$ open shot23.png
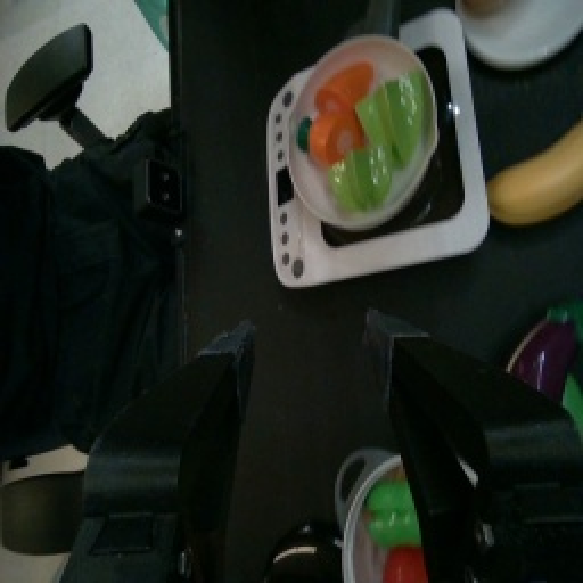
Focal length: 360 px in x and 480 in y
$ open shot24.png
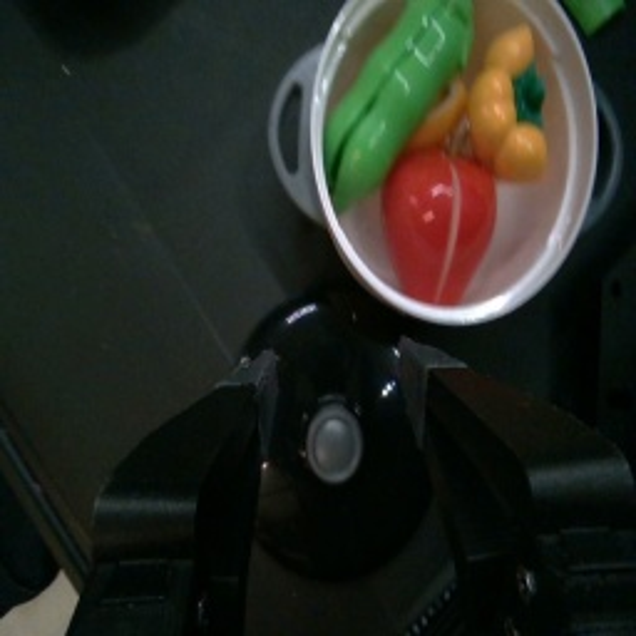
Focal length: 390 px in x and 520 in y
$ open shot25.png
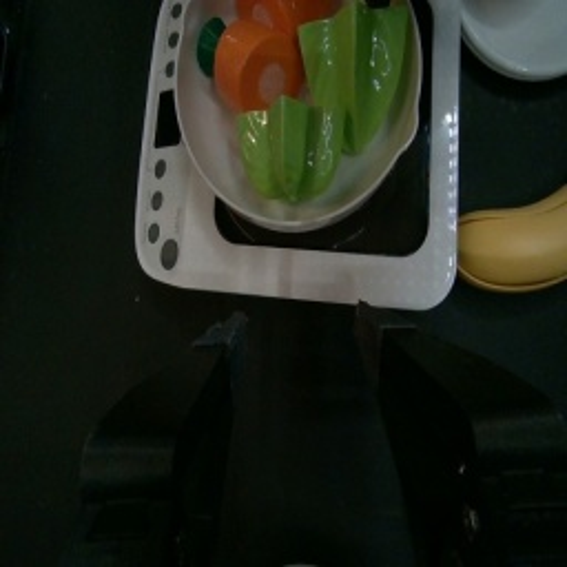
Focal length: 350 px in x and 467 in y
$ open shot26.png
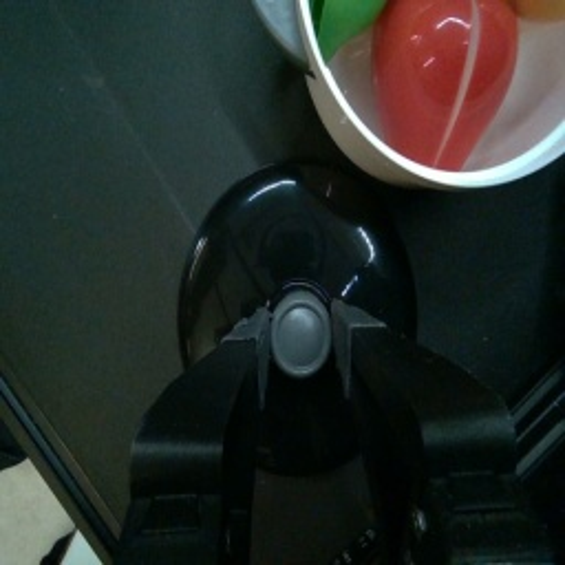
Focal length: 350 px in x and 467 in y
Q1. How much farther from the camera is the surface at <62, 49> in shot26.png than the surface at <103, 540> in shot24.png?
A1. 9.7 cm

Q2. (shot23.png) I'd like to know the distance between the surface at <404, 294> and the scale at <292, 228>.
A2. Around 10.7 cm

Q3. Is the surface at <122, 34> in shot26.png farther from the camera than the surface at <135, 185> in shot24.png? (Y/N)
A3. N

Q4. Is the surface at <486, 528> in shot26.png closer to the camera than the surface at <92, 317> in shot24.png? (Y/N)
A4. Y

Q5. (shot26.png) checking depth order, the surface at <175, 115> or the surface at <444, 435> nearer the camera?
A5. The surface at <444, 435>

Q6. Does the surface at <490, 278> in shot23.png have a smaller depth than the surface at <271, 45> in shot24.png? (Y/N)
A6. N

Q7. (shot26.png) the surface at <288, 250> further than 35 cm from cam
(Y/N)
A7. N

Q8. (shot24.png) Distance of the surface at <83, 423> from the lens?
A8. Around 23.1 cm

